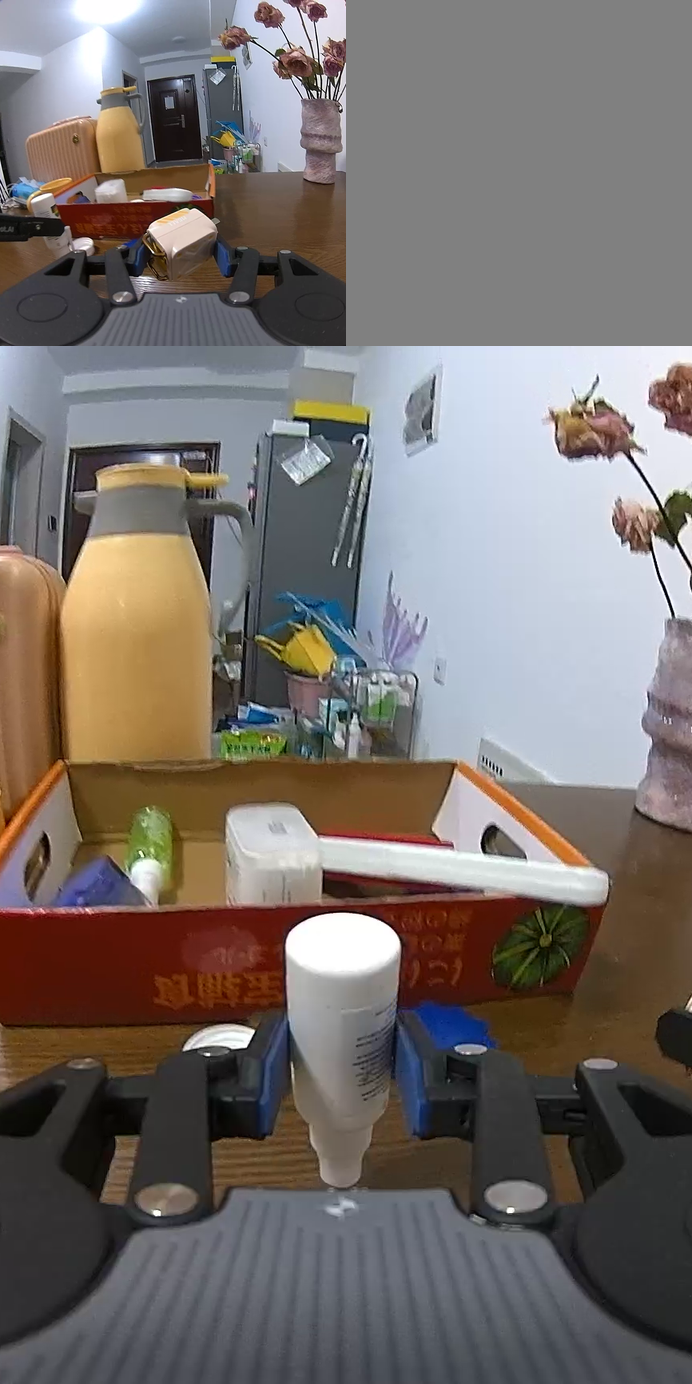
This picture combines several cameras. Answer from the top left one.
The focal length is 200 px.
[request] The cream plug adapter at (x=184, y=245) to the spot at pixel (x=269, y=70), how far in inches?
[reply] about 67.2 inches
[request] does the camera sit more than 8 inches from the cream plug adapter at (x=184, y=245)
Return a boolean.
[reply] false
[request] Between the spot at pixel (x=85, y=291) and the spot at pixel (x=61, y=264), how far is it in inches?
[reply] about 1.2 inches
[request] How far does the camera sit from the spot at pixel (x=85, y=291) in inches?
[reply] about 2.0 inches
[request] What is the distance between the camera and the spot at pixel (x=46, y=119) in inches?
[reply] about 112.5 inches
